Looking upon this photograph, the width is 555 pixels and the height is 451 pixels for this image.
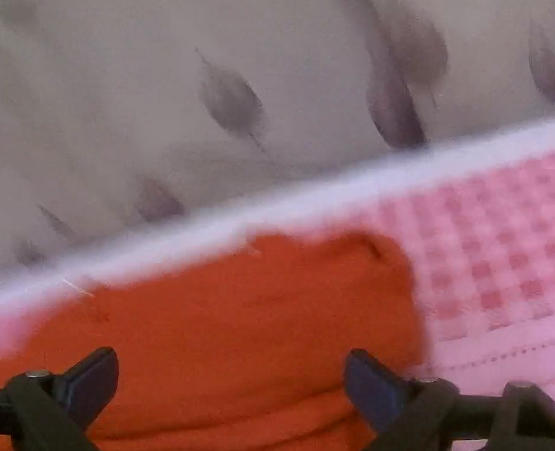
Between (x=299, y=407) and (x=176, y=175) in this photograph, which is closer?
(x=299, y=407)

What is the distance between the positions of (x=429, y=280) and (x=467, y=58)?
0.607ft

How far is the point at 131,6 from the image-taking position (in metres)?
0.34

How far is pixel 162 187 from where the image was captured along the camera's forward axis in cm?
44.3

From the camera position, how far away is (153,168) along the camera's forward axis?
0.43 meters

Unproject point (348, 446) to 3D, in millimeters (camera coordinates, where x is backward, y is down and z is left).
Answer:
(-180, 99, -34)

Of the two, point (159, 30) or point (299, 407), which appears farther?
point (159, 30)

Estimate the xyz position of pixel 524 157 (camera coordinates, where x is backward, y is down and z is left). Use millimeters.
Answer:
(-297, -55, -191)

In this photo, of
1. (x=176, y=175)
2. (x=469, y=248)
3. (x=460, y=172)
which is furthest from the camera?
(x=176, y=175)

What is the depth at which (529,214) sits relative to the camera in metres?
0.25

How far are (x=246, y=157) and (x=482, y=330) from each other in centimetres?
27.3

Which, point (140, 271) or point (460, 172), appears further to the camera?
point (140, 271)

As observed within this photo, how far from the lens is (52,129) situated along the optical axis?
0.42 meters

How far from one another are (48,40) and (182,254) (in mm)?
260

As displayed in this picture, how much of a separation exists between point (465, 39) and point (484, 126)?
76mm

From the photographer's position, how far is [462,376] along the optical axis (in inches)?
7.31

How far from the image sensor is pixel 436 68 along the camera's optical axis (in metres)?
0.32

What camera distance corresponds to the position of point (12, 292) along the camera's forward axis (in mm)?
562

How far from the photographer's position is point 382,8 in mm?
303

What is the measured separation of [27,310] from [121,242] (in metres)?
0.16

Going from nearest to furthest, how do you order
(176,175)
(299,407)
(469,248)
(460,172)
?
(299,407), (469,248), (460,172), (176,175)

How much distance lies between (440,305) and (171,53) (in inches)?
11.82

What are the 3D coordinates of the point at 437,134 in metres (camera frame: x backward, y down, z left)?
(-0.355, -0.079, -0.139)
